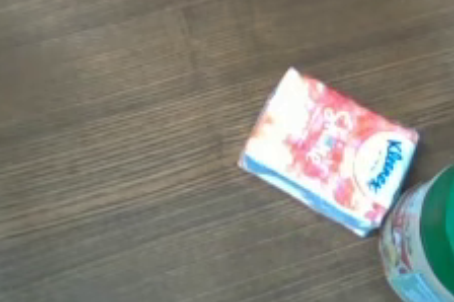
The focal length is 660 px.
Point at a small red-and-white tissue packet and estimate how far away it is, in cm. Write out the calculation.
Location: (325, 148)
Opposite edges: (259, 116), (398, 188)
Apparent size = sqrt((398 - 259)**2 + (188 - 116)**2) = 157 px
Actual size ~ 7.4 cm
Distance from the camera = focal length * actual size / apparent size = 660 * 7.4 / 157 = 31.1 cm
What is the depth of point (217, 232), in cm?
32.5
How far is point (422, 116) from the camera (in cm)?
35.4
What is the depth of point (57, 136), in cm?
33.7
